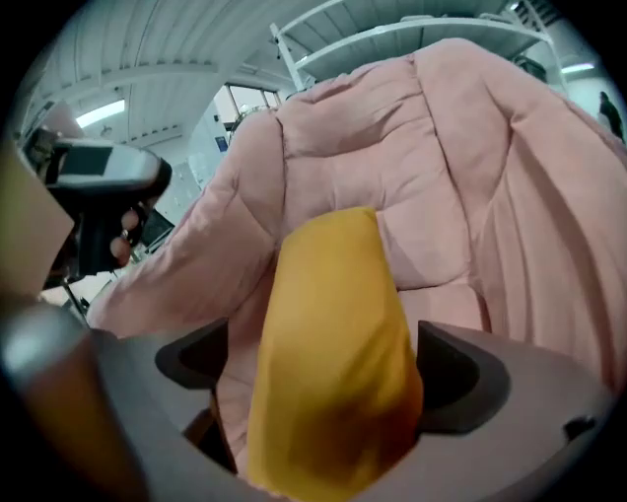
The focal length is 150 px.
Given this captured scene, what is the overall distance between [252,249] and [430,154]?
0.376 metres

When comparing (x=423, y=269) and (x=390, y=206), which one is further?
(x=390, y=206)

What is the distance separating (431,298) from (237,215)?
37.9 cm

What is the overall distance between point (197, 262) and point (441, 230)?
1.288 feet

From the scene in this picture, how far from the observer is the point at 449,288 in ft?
0.507

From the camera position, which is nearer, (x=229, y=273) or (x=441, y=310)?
(x=441, y=310)

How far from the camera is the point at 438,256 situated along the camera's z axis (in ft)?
0.557

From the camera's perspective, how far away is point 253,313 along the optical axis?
268 millimetres

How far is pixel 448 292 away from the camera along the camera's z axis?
0.152 m

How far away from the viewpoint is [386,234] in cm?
23.1

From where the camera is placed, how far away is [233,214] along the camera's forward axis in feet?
0.963

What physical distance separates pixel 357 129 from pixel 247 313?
43.4 cm

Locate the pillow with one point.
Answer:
(328, 343)

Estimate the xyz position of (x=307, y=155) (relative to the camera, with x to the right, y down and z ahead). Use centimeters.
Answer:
(-1.7, -23.8, 33.2)

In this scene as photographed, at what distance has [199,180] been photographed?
269.2 centimetres

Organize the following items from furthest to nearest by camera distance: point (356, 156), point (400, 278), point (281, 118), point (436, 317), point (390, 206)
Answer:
1. point (281, 118)
2. point (356, 156)
3. point (390, 206)
4. point (400, 278)
5. point (436, 317)

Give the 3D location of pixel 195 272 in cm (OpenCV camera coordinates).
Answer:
(-20.4, 3.8, 21.8)

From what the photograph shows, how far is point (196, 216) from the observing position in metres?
0.264
